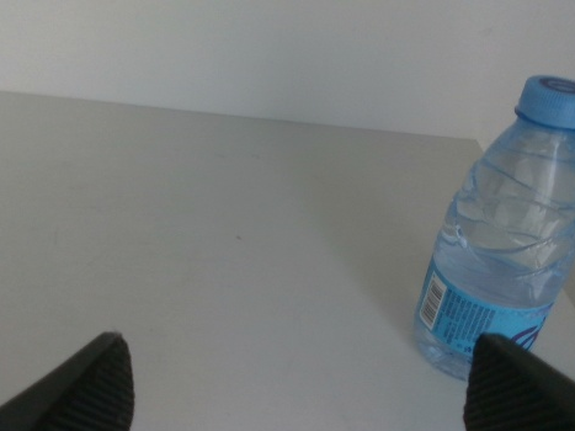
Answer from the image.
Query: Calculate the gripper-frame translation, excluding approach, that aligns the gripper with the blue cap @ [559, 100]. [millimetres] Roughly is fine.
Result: 111 to the right, 37 up
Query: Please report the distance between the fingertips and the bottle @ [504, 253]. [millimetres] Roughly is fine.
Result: 179
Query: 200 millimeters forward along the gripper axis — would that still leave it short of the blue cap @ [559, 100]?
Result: nope
